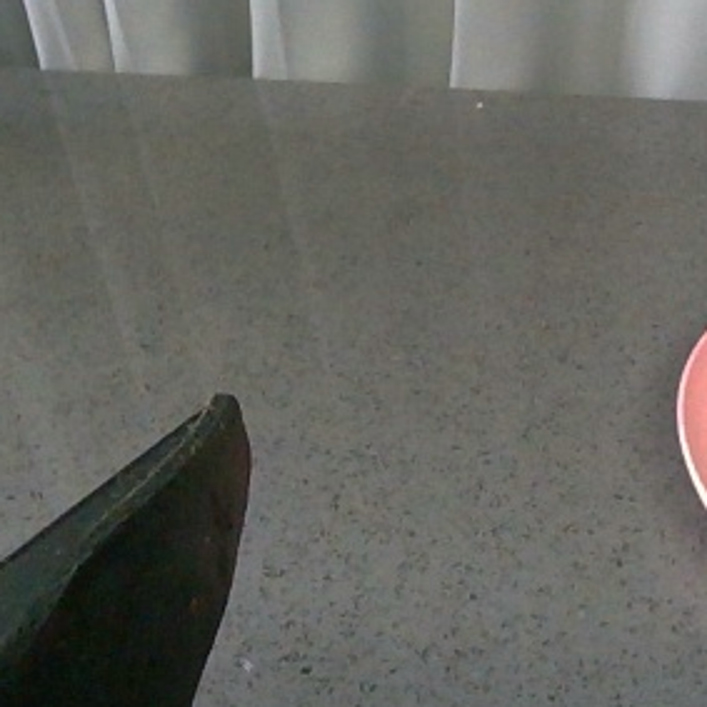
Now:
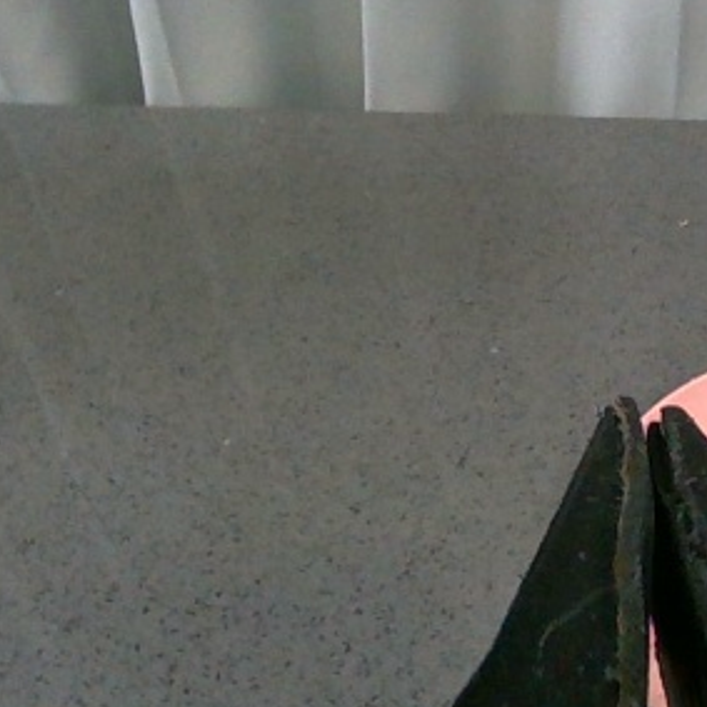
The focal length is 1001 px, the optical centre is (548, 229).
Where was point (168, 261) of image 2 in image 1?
[290, 201]
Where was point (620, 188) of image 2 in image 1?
[682, 156]
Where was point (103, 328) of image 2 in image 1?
[241, 251]
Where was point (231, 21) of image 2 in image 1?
[337, 2]
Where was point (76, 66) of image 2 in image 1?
[192, 41]
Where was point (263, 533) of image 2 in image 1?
[400, 403]
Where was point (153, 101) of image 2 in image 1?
[260, 74]
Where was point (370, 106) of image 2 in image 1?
[455, 84]
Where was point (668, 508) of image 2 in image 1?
on the gripper
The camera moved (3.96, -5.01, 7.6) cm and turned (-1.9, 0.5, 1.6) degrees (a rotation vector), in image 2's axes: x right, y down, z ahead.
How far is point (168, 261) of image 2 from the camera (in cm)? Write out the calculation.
Same point in image 1: (290, 201)
Lens distortion: small
Corrected for the turn = (290, 201) rotated by (1.9, -0.5, -1.6) degrees = (279, 175)
Parallax in x = 279 - 168 = 111 px
Pixels from centre = 279 - 548 = -269 px
Depth = (focal length * move right - pixels from centre * move ahead) / parallax = (1001 * 3.96 - (-269) * 7.6) / 111 = (3963.96 - (-2044.4)) / 111 = 6008.36 / 111 = 54.1 cm
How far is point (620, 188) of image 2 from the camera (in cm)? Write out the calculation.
Same point in image 1: (682, 156)
Lens distortion: small
Corrected for the turn = (682, 156) rotated by (1.9, -0.5, -1.6) degrees = (671, 119)
Parallax in y = 119 - 188 = -69 px
Pixels from centre = 119 - 229 = -110 px
Depth = (focal length * move down - pixels from centre * move ahead) / parallax = (1001 * (-5.01) - (-110) * 7.6) / (-69) = (-5015.01 - (-836)) / (-69) = -4179.01 / (-69) = 60.6 cm
